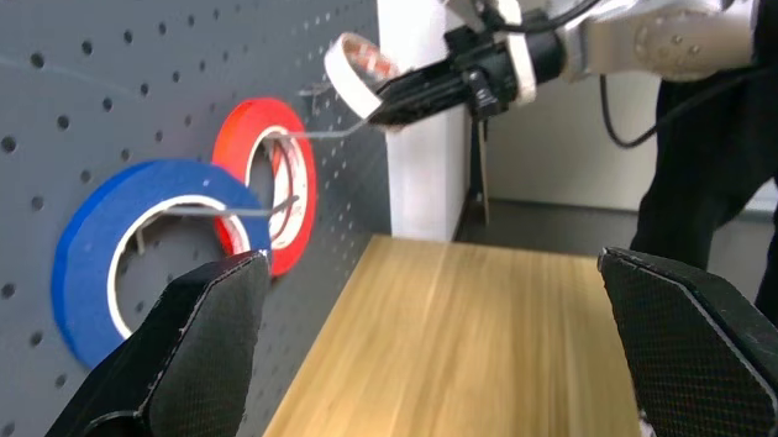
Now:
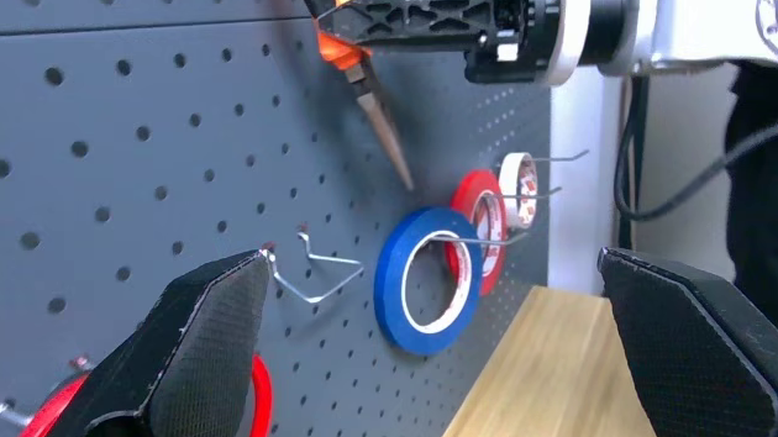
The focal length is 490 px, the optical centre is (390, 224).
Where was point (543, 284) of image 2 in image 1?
[385, 232]
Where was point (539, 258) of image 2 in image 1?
[376, 206]
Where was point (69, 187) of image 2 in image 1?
out of view
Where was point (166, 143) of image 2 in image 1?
out of view
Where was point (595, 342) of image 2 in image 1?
[439, 300]
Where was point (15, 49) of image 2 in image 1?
out of view
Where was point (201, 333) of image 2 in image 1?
on the gripper
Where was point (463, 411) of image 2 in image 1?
[283, 413]
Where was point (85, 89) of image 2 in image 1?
out of view
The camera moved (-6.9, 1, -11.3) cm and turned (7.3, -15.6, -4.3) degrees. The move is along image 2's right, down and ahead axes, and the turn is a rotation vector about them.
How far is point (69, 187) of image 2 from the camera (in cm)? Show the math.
In image 1: out of view, so can't triangulate
Depth ≈ 16.6 cm
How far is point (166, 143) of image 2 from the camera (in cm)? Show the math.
In image 1: out of view, so can't triangulate
Depth ≈ 19.4 cm
